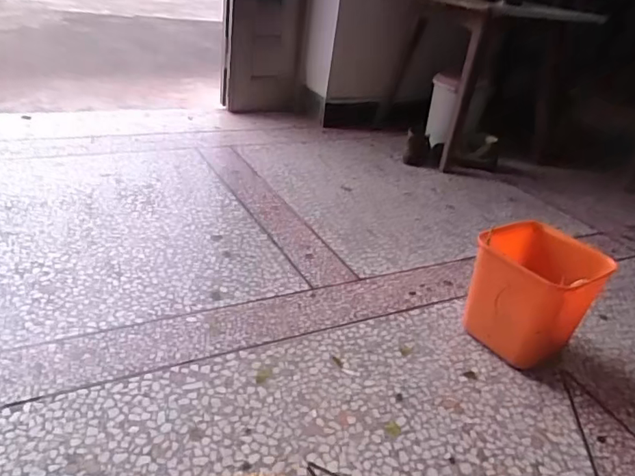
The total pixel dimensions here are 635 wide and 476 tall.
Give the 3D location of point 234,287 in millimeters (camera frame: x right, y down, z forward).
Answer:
(-204, 122, 1289)

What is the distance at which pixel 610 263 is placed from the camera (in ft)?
3.683

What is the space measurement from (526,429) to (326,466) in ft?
1.339

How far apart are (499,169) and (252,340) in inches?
61.50

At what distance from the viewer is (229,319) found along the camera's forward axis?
1.185 metres

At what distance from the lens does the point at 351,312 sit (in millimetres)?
1265

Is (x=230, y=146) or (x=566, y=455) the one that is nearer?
(x=566, y=455)

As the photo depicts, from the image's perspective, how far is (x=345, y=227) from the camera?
5.400ft

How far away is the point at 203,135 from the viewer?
2.160 meters

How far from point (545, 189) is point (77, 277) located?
1778 millimetres

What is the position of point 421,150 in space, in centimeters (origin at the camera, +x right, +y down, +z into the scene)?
(47.3, -40.2, 242.8)

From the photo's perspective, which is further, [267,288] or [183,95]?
[183,95]

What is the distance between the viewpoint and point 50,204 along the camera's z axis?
1.528 metres

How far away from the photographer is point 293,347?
1.126m

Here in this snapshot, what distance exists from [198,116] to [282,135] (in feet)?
1.330

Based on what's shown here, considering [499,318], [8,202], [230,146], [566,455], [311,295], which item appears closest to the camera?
[566,455]

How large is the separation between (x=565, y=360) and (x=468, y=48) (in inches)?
61.12

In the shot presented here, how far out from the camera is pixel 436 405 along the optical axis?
1.036 metres

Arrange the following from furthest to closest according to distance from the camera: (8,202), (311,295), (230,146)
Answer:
(230,146) → (8,202) → (311,295)

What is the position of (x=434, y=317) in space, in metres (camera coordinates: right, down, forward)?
(0.284, 0.194, 1.296)

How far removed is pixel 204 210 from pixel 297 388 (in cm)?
77.6

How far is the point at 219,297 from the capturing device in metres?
1.252
